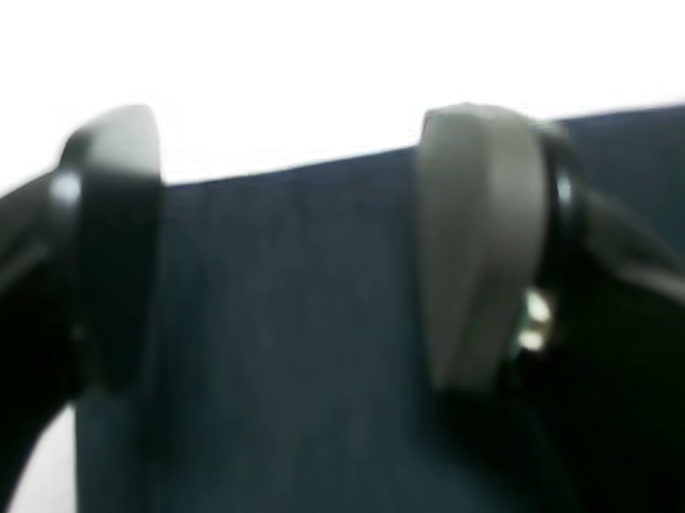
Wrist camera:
Looking at this photo, what's the depth of the spot at [115, 441], in mm? A rough figure will do. Don't use digits. one hundred forty millimetres
What distance separates the spot at [268, 365] from the camera, in mm? A rough figure will do. Don't use digits. one hundred thirty-eight millimetres
What's the distance from my viewpoint to the spot at [294, 179], in mm? A rough figure will do. Don't use digits. one hundred forty-five millimetres
How far do you reckon the spot at [115, 441] is from the spot at [615, 155], in mm? A rough figure will do. Don't use digits. one hundred sixteen millimetres
280 millimetres — is the spot at [276, 403] closer than that to the camera? (yes/no) yes
